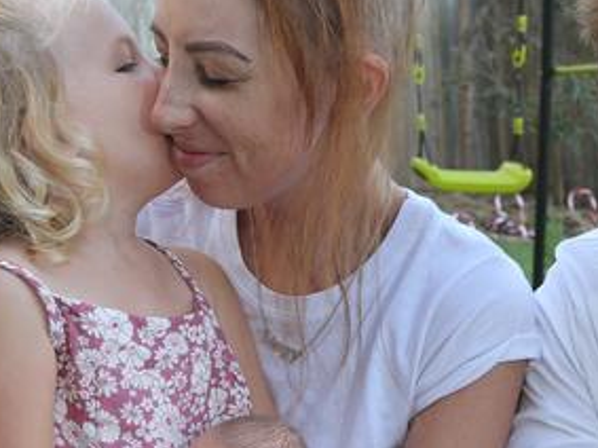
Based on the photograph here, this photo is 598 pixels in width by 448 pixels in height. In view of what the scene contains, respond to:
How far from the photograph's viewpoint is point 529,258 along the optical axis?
805cm

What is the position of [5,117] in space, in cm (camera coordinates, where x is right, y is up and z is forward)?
(-40, 15, 203)

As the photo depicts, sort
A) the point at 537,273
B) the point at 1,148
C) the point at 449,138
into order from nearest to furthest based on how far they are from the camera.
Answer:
the point at 1,148 → the point at 537,273 → the point at 449,138

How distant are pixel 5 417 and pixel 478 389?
0.72 metres

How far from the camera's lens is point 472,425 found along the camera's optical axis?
218cm

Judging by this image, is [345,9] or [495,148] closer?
[345,9]

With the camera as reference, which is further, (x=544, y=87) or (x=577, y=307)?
(x=544, y=87)

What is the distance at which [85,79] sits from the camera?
6.96 feet

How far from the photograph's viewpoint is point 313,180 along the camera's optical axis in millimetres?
2224

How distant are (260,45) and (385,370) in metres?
0.53

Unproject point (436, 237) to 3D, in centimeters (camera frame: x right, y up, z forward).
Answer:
(22, -2, 228)

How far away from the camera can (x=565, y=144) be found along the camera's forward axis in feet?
39.5

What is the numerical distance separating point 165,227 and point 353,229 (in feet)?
1.31

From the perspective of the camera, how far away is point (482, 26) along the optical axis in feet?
39.3

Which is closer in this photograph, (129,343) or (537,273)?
(129,343)

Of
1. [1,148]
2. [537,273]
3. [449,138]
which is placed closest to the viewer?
[1,148]

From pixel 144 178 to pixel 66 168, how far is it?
155 millimetres

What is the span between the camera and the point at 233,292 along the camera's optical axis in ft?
7.59

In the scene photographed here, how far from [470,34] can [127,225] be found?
999 cm

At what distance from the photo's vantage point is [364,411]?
2.23 metres

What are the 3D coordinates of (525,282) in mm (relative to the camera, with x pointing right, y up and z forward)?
(364, -93, 2299)

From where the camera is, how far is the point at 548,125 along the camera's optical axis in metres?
4.96

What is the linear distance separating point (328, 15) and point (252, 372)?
563 millimetres
